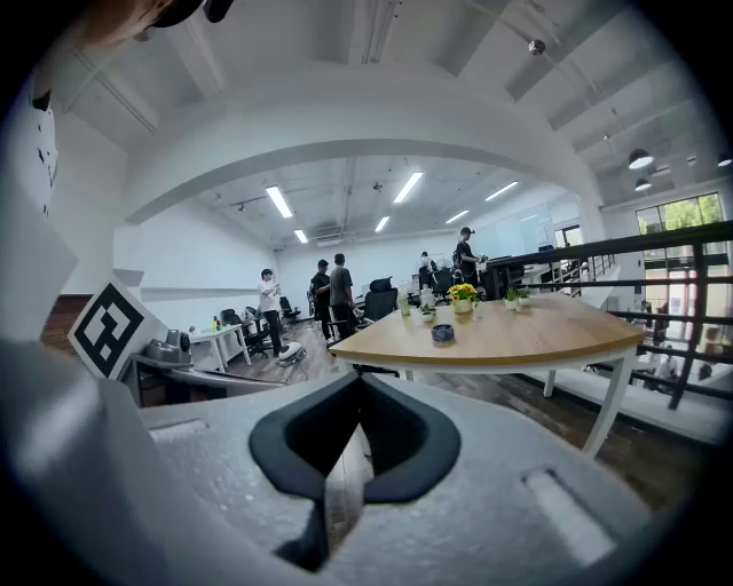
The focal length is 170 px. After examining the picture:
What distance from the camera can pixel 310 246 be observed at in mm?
5572

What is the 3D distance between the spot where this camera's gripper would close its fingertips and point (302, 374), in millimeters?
2417

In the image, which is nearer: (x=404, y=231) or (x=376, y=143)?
(x=376, y=143)

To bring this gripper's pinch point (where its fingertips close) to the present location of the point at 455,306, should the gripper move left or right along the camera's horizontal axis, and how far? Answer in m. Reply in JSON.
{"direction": "right", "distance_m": 0.533}

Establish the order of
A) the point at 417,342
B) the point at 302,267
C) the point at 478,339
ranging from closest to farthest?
the point at 478,339 < the point at 417,342 < the point at 302,267

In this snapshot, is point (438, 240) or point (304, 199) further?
point (438, 240)

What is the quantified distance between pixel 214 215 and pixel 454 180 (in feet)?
19.003

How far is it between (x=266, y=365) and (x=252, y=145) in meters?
2.979

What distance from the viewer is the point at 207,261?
8.449ft

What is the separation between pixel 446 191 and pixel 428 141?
4.049m

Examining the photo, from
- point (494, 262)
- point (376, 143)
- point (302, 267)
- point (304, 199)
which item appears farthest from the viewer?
point (302, 267)

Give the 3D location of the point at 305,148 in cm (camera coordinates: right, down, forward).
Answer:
(-48.1, -112.7, 110.0)

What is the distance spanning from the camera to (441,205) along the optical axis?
525.5 cm

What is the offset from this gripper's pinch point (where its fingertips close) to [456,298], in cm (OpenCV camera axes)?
(51.4, -1.2, 80.7)

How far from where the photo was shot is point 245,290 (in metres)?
3.960

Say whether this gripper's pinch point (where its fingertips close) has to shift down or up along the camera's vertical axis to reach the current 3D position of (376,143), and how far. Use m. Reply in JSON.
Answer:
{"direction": "up", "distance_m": 1.290}

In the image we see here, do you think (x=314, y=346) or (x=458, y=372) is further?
(x=314, y=346)

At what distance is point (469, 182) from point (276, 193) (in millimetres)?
4836

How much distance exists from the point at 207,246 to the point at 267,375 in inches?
104.28

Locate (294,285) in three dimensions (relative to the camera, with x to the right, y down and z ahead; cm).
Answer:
(-238.6, -17.8, 555.9)

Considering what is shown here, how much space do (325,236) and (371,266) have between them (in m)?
1.818

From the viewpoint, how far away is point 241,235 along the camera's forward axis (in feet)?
12.819

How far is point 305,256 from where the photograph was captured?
5.562 meters

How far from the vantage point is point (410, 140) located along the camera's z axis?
3.918ft

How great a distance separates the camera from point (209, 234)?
2601 mm

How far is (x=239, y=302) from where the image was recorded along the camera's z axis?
3.626 metres

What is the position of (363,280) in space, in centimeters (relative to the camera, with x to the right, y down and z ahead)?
(-8.6, -31.7, 551.8)
